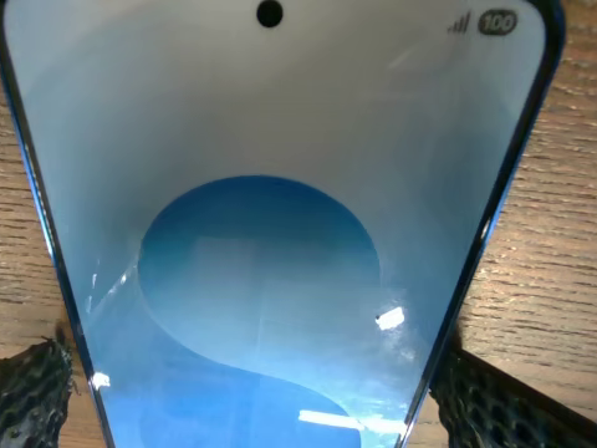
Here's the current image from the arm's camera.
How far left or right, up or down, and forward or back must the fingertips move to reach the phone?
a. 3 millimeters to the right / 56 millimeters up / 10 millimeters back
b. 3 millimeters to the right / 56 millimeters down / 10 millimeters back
a. 3 millimeters to the right / 56 millimeters up / 10 millimeters back
